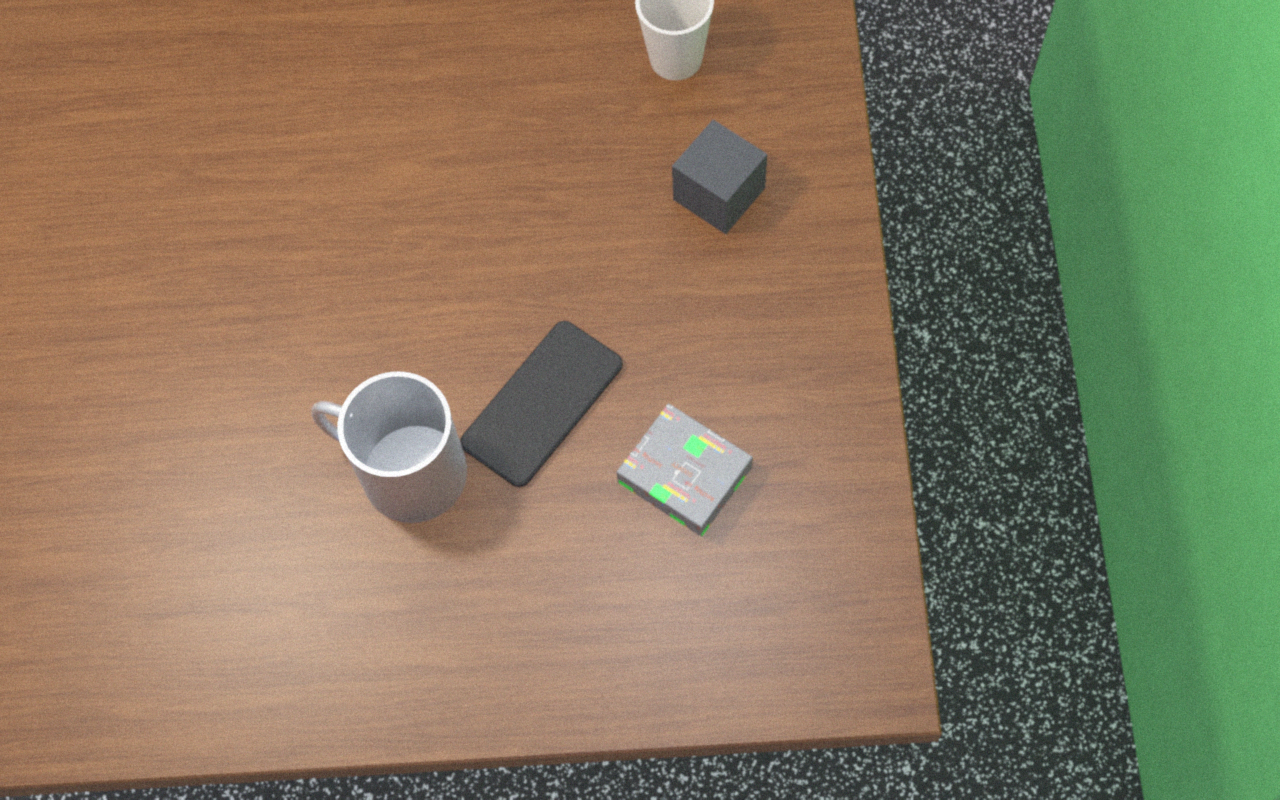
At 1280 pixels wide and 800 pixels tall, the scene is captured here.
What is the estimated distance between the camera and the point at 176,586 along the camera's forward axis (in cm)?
145.4

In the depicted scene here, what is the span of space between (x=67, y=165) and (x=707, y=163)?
573 millimetres

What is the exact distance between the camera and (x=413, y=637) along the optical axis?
1.431 m

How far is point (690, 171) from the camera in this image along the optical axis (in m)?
1.524

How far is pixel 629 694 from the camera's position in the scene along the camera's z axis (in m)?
1.407

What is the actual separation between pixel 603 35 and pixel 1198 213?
613 mm

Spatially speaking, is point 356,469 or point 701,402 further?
point 701,402

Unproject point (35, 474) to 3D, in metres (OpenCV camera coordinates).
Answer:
(-0.499, 0.061, 1.497)

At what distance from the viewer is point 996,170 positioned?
2.468 m

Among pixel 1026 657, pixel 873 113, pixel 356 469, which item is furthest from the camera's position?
pixel 873 113

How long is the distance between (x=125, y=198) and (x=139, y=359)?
15.9cm

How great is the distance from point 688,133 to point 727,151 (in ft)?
0.280

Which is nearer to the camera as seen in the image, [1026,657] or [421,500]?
[421,500]

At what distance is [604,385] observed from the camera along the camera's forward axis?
4.931 feet

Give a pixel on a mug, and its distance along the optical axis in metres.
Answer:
(399, 441), 1.493 metres

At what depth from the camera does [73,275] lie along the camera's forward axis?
1.570m

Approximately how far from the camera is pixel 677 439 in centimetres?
146.3

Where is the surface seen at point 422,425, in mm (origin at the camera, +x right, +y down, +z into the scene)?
(-179, 21, 1496)

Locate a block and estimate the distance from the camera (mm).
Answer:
(719, 176), 1521 mm
